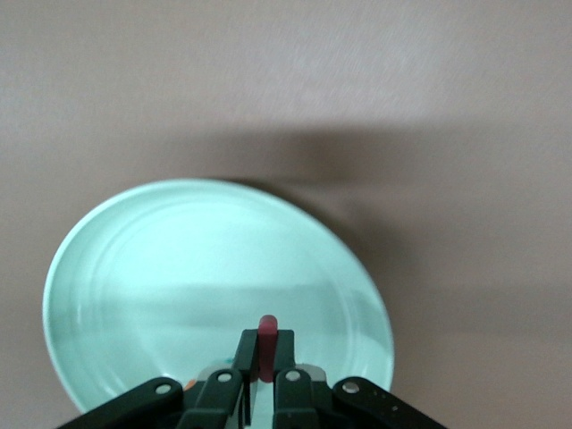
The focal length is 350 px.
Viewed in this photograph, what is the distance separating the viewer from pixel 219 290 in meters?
0.20

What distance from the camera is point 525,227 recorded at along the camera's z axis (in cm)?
17.4

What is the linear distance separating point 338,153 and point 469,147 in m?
0.06

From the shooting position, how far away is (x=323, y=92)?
16.8cm

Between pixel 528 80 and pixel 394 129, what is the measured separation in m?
0.06

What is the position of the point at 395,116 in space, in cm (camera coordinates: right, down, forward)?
(5.2, -4.9, 16.7)

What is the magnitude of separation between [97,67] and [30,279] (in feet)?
0.47

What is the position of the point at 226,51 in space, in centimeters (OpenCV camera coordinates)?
(-3.0, -8.2, 16.9)

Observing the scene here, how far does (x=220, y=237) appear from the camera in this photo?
186 mm

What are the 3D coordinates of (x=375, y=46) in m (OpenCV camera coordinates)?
(0.040, -0.080, 0.160)

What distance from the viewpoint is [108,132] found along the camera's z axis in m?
0.19

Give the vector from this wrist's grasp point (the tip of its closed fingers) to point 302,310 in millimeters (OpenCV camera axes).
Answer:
(18, -11, 29)

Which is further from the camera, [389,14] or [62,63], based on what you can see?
[62,63]

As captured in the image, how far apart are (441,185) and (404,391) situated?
5.02 inches

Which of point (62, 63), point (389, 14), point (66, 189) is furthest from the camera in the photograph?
point (66, 189)

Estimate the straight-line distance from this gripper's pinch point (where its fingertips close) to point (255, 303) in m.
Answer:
0.04

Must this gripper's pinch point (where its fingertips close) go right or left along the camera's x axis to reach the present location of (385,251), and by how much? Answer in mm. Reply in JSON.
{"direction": "right", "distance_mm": 62}

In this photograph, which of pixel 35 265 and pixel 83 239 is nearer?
pixel 83 239

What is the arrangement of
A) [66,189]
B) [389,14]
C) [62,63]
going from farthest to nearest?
[66,189]
[62,63]
[389,14]

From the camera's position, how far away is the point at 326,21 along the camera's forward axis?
0.524ft

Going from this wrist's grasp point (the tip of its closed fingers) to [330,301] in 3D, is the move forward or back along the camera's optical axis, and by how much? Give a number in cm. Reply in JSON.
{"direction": "forward", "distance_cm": 2.3}

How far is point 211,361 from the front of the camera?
8.32 inches

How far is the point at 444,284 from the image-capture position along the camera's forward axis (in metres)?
0.19

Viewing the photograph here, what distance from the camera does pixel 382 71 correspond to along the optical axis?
0.16 m

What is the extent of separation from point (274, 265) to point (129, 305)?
0.09 meters

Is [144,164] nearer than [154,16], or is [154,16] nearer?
[154,16]

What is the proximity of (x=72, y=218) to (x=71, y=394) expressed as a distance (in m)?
0.11
